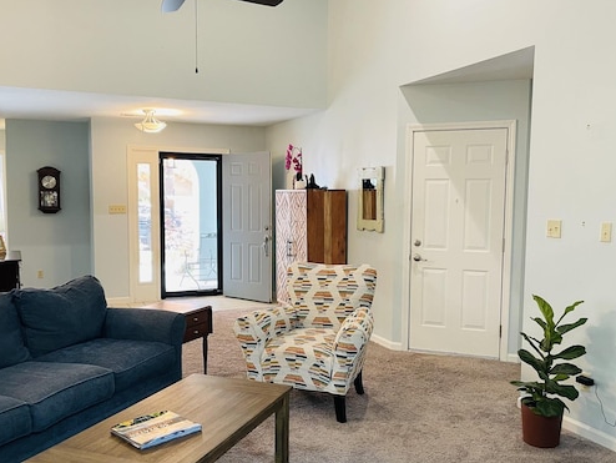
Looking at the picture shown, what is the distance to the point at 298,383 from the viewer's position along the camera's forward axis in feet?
11.3

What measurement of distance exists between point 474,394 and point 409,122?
2.36 m

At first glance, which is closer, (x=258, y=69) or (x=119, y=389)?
(x=119, y=389)

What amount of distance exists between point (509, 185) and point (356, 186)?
61.2 inches

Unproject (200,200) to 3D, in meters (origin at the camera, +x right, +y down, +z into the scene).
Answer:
(-1.50, -0.43, 7.89)

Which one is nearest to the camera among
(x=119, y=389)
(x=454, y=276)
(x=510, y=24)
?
(x=119, y=389)

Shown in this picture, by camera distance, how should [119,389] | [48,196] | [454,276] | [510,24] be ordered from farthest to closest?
[48,196]
[454,276]
[510,24]
[119,389]

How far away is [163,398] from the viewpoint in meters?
2.63

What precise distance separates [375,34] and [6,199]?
495 cm

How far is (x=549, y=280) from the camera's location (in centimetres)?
344

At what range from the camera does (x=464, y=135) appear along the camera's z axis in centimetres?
485

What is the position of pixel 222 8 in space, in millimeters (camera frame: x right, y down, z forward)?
(-868, -2270, 5841)

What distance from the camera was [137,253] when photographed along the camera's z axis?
733 cm

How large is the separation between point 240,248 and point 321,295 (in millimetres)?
3635

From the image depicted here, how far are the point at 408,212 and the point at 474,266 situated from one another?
2.43ft

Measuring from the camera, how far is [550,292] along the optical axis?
343 cm

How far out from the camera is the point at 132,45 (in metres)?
5.43

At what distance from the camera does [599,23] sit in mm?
3136

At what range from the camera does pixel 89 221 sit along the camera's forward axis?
7452 millimetres

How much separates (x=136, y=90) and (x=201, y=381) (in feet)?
11.6

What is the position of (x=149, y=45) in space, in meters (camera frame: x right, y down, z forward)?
(-1.52, -1.78, 5.49)

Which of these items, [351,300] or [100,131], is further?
[100,131]

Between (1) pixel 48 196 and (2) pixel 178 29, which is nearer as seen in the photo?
(2) pixel 178 29
